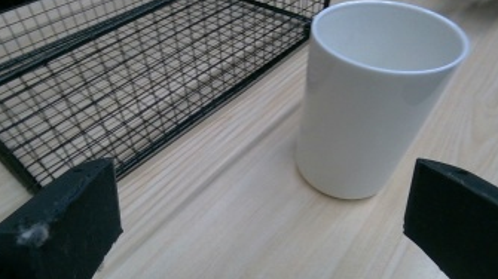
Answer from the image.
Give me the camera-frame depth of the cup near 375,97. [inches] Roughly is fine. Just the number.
6
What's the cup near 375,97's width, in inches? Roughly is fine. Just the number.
3
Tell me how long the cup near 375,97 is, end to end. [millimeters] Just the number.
115
